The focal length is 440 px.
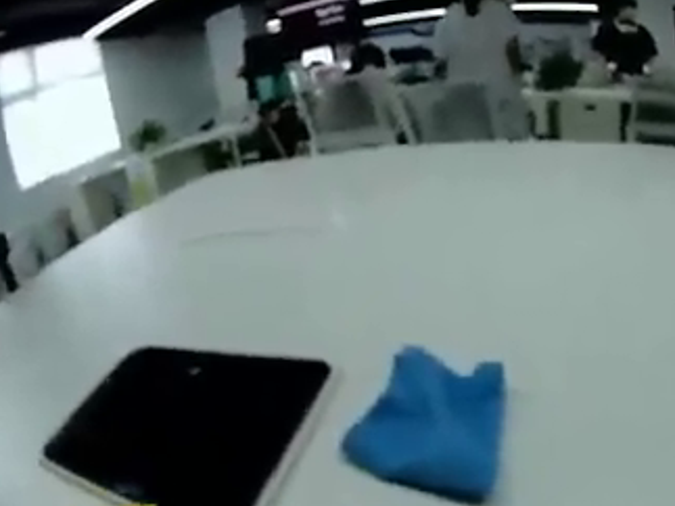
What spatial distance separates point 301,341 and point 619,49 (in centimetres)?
435.4

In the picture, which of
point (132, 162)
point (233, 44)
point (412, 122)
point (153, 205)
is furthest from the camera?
point (233, 44)

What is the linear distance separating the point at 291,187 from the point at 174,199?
409 mm

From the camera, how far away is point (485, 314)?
35.1cm

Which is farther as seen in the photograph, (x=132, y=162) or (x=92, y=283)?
(x=132, y=162)

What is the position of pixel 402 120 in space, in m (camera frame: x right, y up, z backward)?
(0.271, 0.595, -1.890)

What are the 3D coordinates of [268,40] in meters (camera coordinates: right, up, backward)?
(-0.733, 2.124, -4.024)

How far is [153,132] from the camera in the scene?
4302 mm

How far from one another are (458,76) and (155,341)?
234.2cm

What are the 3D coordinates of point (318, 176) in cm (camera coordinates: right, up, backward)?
(-4.5, 17.6, -100.7)

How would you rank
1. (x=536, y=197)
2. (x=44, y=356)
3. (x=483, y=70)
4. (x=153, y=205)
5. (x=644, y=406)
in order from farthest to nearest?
(x=483, y=70)
(x=153, y=205)
(x=536, y=197)
(x=44, y=356)
(x=644, y=406)

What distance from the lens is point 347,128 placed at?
2.284 metres

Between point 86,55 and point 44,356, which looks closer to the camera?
point 44,356

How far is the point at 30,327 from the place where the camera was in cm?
56.7

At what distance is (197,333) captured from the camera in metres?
0.424

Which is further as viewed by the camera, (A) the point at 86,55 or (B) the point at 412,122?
(A) the point at 86,55

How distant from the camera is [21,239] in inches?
162.80

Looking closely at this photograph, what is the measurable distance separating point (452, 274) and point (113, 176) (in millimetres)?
5246

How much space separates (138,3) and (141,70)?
102.4 centimetres

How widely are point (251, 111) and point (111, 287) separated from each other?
4496 mm

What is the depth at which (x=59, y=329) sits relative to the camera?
52.7 cm

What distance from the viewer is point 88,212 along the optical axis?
4.598m

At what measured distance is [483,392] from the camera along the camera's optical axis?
245 millimetres
